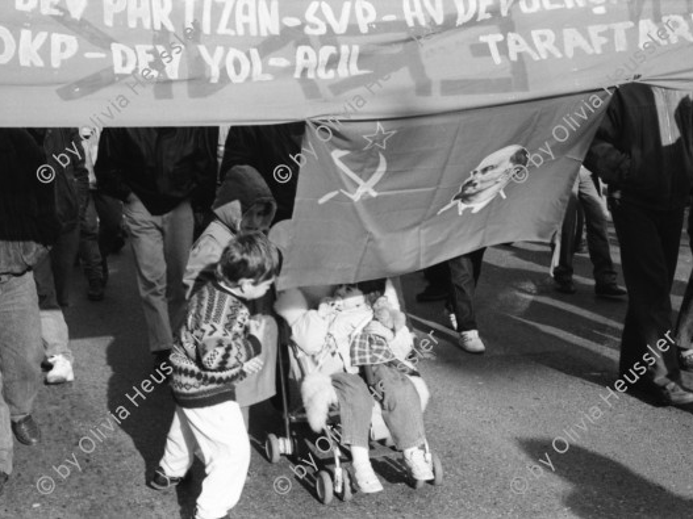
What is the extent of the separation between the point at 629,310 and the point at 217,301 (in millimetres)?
2967

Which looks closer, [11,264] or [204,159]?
[11,264]

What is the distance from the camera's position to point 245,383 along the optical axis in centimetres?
501

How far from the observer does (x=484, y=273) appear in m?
9.24

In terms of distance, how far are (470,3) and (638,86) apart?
1.63 metres

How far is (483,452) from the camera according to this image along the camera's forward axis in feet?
18.0

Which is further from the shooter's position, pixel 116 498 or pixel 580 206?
pixel 580 206

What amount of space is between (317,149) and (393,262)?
74cm

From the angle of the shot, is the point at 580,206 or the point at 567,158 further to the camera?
the point at 580,206

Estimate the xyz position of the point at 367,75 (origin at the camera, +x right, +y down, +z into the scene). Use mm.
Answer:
(96, -841, 4573)

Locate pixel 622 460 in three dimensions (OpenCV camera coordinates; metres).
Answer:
(1.49, 1.08, 5.38)

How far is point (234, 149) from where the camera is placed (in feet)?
20.5

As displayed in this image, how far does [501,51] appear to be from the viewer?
4.80 meters

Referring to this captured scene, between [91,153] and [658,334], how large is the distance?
4.54 m

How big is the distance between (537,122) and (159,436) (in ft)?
8.85

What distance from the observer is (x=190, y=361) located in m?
4.54

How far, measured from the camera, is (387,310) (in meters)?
5.28

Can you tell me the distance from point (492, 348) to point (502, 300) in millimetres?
1277

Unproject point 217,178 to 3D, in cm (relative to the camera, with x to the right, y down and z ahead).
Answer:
(-85, -54, 665)

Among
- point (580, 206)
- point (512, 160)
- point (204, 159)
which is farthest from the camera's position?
point (580, 206)

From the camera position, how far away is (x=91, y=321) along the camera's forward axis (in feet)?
25.6

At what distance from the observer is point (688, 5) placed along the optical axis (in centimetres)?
504

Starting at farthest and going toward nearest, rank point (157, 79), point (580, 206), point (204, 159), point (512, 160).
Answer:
point (580, 206), point (204, 159), point (512, 160), point (157, 79)
